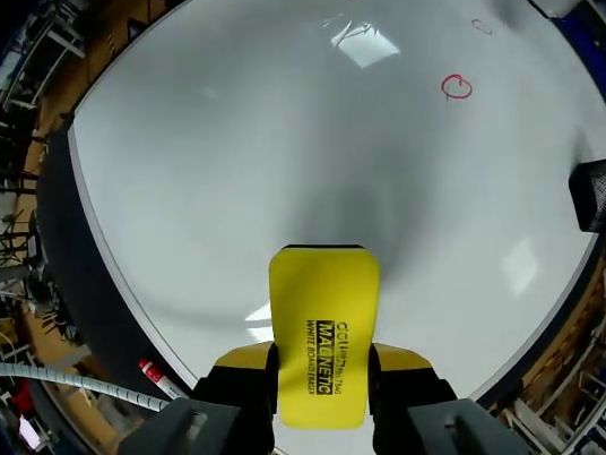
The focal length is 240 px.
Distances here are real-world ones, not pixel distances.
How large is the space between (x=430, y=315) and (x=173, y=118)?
0.27 m

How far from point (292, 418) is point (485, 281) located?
7.00 inches

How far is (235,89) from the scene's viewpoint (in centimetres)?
16.8

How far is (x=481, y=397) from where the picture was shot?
6.03 inches

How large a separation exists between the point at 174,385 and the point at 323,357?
0.20 metres

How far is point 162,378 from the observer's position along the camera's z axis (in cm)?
17.5

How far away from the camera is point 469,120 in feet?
0.50

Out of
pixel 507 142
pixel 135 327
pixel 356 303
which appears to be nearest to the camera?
pixel 356 303

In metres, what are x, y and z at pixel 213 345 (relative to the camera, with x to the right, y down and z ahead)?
(-0.077, 0.096, 0.170)

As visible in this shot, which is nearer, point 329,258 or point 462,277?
point 329,258

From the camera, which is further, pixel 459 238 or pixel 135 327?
pixel 135 327

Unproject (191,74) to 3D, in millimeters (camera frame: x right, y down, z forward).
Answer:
(-107, -145, 173)

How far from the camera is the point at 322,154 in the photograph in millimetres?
162

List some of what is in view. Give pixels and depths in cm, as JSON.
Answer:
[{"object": "eraser", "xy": [323, 307], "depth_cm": 9.0}]

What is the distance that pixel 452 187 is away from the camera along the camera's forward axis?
15.4 cm

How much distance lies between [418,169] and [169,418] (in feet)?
0.64

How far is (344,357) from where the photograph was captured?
8.9 centimetres

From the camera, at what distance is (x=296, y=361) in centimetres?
9.2
